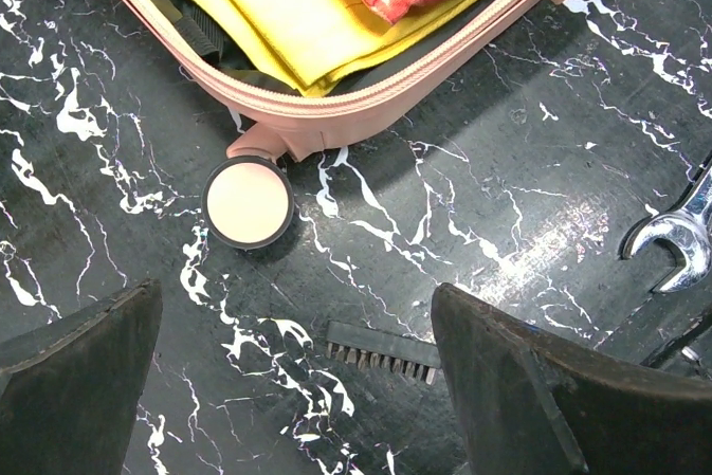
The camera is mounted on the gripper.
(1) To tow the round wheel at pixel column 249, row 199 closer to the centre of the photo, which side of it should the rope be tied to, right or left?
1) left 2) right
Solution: 2) right
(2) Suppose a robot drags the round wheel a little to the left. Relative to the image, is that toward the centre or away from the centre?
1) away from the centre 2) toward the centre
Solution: 1) away from the centre
